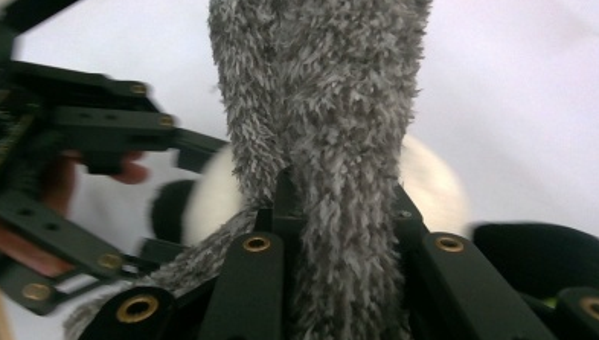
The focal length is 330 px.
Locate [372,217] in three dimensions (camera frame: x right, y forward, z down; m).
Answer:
(0.016, 0.073, 0.011)

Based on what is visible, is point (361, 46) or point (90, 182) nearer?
point (361, 46)

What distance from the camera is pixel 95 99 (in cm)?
15.3

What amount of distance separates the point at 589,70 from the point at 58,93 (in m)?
0.327

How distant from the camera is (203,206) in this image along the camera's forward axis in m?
0.145

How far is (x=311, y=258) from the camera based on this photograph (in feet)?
0.245

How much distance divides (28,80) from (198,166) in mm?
78

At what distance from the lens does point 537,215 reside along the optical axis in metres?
0.205

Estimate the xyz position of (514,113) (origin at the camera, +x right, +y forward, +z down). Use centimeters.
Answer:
(15.2, 23.0, -4.0)

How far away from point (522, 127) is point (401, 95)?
19.8cm

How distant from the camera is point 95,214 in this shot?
25.3cm

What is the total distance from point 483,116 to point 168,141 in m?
0.208

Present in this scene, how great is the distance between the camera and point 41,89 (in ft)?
0.470

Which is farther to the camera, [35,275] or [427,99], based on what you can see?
[427,99]

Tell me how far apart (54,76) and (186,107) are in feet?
0.420

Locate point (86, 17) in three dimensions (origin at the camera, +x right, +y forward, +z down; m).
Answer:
(-0.207, 0.324, -0.148)

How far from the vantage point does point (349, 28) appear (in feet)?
0.254

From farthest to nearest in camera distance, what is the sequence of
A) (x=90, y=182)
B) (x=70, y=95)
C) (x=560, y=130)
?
(x=90, y=182) > (x=560, y=130) > (x=70, y=95)

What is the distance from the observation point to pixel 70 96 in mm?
149

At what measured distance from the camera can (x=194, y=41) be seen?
0.294 metres

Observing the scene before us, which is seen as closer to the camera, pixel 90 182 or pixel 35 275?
pixel 35 275

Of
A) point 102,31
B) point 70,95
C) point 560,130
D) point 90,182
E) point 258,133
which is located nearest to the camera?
point 258,133

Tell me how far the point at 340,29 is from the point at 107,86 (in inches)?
4.90
